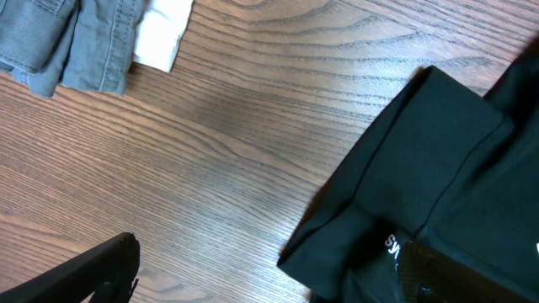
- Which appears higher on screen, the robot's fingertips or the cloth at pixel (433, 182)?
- The cloth at pixel (433, 182)
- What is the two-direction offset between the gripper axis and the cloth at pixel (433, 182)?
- Right 12.5 centimeters, down 4.0 centimeters
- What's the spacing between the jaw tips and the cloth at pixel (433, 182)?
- Approximately 16.9 centimeters
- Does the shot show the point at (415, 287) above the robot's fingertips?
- No
